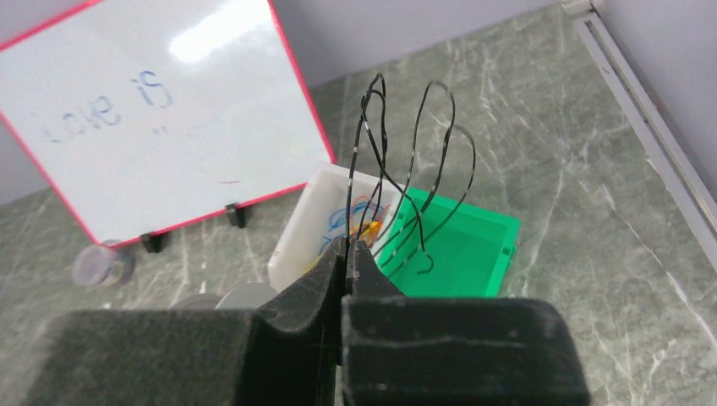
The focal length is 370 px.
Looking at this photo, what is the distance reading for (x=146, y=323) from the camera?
1.28 inches

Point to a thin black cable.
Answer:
(413, 145)

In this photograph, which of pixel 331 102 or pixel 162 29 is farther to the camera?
pixel 331 102

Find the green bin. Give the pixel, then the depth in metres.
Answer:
(473, 254), 0.432 metres

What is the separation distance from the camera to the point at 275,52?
17.19 inches

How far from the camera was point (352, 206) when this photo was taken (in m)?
0.490

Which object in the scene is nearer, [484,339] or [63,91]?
[484,339]

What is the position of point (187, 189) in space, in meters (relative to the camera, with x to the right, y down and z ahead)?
(-0.256, -0.016, 0.526)

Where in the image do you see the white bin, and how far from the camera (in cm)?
[306,228], 45.4 cm

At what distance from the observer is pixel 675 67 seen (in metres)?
0.421

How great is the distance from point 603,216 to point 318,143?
350 millimetres

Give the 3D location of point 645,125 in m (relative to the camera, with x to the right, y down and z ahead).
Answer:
(0.334, -0.090, 0.432)

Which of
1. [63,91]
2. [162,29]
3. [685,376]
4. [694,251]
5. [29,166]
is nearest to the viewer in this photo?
[685,376]

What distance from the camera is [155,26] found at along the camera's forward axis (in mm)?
433

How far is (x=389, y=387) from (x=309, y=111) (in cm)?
45.9

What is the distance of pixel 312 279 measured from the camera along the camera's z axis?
97mm

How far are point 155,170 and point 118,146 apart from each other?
56mm

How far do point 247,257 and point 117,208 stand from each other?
0.715ft

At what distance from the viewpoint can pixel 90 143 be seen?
0.507 m

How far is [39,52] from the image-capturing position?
1.501 feet
